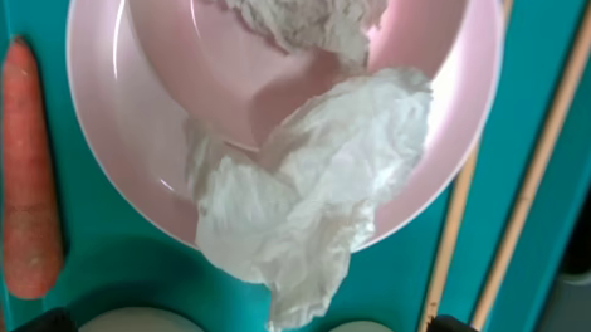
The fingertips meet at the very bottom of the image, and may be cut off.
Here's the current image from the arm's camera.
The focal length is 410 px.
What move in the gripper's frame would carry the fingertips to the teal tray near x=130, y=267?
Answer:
Measured from the fingertips in the end effector's frame, the teal tray near x=130, y=267 lies 7.0 centimeters to the left, 7.4 centimeters down and 12.0 centimeters forward.
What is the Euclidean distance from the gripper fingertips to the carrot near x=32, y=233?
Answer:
The gap from the gripper tips to the carrot near x=32, y=233 is around 15.0 centimeters.
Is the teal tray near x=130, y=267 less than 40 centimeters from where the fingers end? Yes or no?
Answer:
Yes
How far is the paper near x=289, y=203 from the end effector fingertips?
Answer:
The distance separating the paper near x=289, y=203 from the fingertips is 5.5 centimeters.
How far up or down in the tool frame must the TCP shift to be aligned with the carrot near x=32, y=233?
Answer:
For the arm to point straight at the carrot near x=32, y=233, its up/down shift in the gripper's frame is 3.6 centimeters down.
